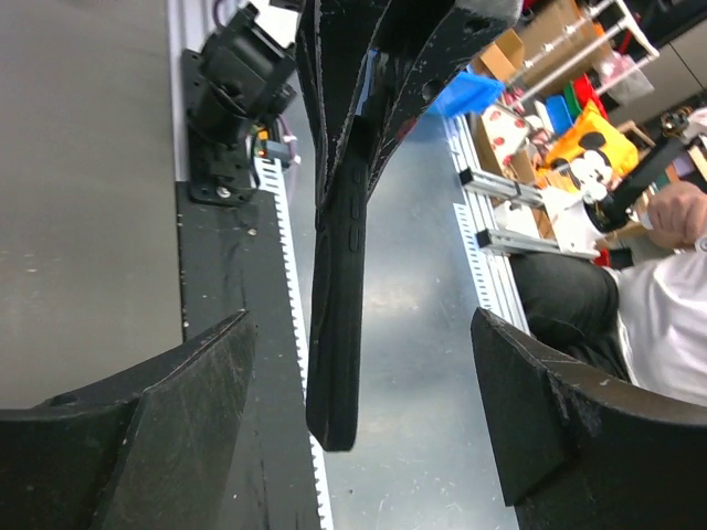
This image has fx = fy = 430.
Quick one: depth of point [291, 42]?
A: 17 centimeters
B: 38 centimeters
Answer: B: 38 centimeters
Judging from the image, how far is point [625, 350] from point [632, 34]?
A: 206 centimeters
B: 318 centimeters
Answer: B: 318 centimeters
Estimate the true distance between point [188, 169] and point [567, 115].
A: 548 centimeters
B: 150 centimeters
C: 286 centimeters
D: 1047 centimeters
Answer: C: 286 centimeters
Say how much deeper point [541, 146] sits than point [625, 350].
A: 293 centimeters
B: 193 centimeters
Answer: B: 193 centimeters
